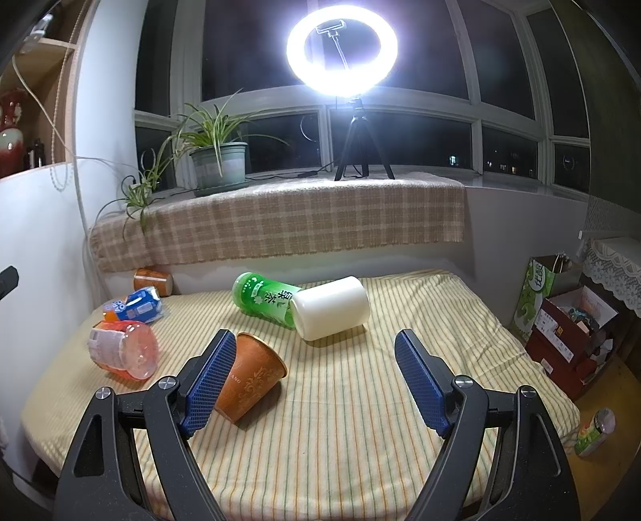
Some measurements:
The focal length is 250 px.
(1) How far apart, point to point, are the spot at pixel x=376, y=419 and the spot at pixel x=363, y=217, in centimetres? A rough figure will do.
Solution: about 36 centimetres
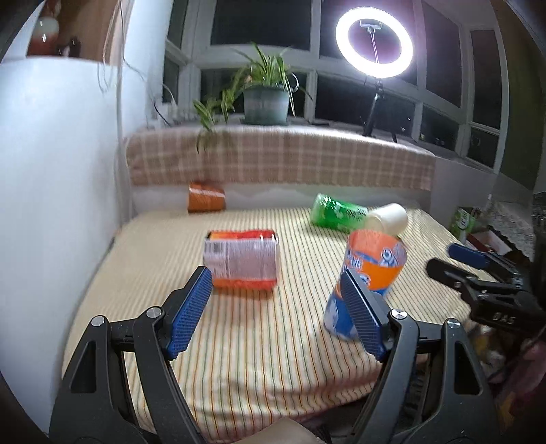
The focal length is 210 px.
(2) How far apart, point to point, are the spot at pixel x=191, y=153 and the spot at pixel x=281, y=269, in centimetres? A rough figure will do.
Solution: about 33 centimetres
